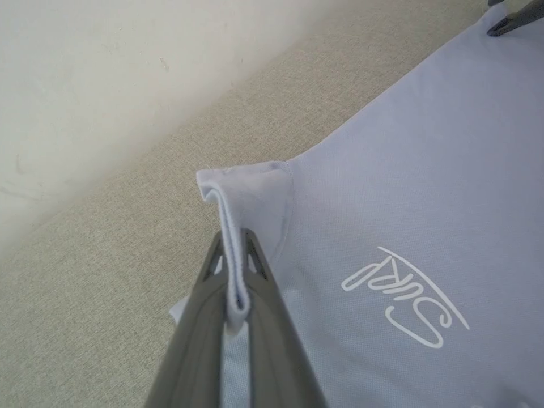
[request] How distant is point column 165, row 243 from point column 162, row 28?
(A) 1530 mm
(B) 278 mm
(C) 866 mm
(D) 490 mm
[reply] B
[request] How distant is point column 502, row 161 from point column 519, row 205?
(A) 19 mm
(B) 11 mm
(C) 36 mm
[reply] C
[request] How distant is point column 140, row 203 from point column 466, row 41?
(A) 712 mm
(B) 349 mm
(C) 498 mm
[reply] B
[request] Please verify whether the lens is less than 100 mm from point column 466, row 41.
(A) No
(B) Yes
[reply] A
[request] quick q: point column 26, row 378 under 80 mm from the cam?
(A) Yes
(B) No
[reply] B
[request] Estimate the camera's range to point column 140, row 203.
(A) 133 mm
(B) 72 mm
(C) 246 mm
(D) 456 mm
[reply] C
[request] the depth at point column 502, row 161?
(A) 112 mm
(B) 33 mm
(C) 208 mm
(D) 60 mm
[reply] C
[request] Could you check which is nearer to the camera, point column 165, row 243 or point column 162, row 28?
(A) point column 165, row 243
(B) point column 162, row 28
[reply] A
